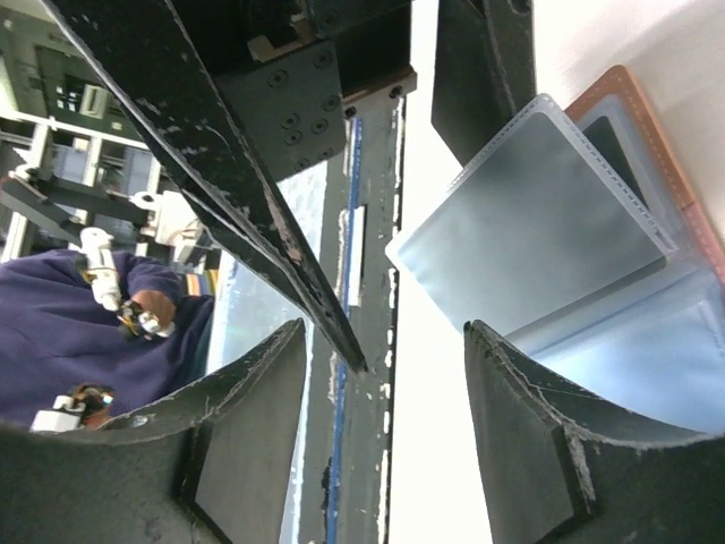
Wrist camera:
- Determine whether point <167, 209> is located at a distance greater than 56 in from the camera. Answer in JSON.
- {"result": false}
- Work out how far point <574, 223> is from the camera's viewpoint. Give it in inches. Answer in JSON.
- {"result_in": 5.5}
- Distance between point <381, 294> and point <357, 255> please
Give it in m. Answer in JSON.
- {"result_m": 0.046}
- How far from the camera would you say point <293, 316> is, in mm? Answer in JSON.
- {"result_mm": 427}
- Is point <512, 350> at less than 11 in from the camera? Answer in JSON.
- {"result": true}
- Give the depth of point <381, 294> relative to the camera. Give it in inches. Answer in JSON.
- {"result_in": 11.6}
